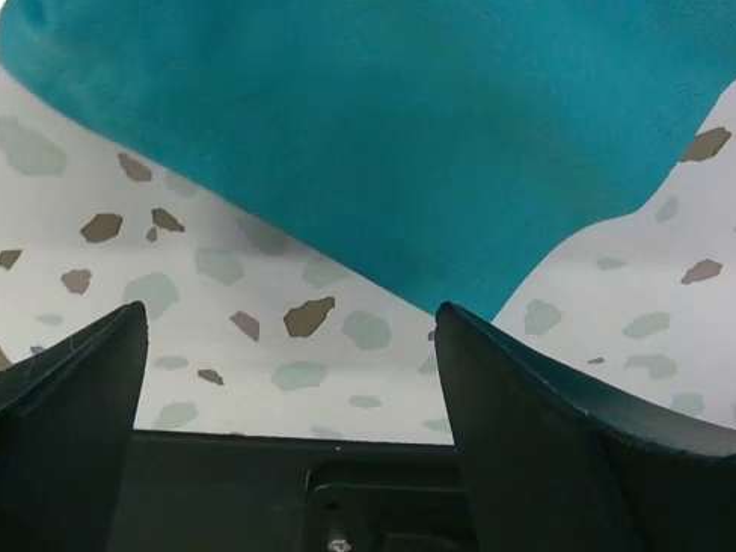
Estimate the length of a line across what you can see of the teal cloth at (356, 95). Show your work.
Actual size ≈ 16.2 cm
Edges: (39, 95), (718, 95)
Size in the image = 718 - 39 = 679 px
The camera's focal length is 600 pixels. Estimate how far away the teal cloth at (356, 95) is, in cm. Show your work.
Depth = focal length × actual size / size in the image = 600 × 16.2 / 679 = 14.3 cm
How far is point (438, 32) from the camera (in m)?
0.131
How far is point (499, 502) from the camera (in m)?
0.103
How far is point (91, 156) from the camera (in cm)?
15.5
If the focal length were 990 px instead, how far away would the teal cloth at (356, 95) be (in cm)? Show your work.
Depth = focal length × actual size / size in the image = 990 × 16.2 / 679 = 23.6 cm
